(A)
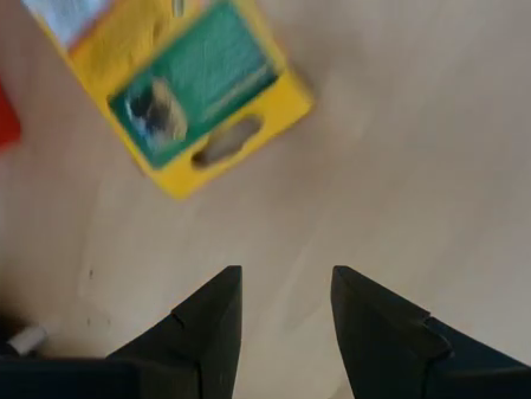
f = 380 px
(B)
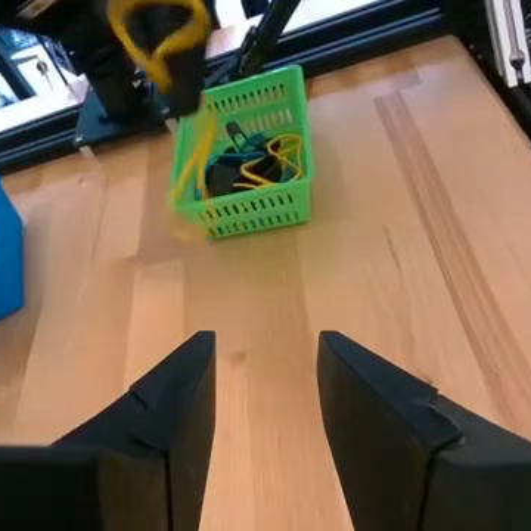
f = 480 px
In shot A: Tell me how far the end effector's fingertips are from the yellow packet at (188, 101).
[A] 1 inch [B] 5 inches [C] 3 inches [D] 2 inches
[C] 3 inches
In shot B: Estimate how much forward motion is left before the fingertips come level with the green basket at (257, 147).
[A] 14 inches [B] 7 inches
[A] 14 inches
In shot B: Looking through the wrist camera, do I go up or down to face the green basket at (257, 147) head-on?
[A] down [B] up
[B] up
